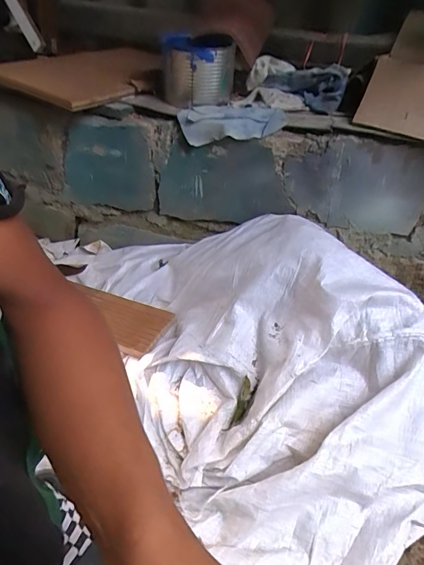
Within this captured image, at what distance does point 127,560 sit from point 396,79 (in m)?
0.83

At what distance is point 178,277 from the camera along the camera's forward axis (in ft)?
2.73

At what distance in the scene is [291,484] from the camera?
504 mm

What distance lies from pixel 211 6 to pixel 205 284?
0.66 meters

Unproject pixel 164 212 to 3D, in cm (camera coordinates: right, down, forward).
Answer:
(-10.9, -16.2, 89.5)

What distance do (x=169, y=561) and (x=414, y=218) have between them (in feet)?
2.59

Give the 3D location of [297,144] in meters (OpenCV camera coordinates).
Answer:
(0.164, -0.266, 0.748)

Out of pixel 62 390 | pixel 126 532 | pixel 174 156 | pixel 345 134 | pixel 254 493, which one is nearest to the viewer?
pixel 126 532

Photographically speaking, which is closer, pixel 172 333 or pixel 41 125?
pixel 172 333

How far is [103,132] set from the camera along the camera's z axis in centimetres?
81.2

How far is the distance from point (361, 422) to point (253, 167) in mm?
500

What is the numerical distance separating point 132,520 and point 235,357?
457mm

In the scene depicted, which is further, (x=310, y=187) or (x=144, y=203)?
(x=144, y=203)

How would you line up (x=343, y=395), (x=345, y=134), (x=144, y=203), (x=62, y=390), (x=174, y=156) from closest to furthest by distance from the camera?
1. (x=62, y=390)
2. (x=343, y=395)
3. (x=345, y=134)
4. (x=174, y=156)
5. (x=144, y=203)

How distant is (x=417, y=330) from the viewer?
0.60 m

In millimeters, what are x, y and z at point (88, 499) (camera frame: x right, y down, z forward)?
(-72, 126, 226)

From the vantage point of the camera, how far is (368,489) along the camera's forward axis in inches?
20.42

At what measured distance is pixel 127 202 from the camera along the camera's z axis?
91.0 centimetres

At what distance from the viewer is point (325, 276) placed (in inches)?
24.79

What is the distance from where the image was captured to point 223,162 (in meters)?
0.79

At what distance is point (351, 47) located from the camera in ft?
2.72

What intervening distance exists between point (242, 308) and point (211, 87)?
1.494 feet
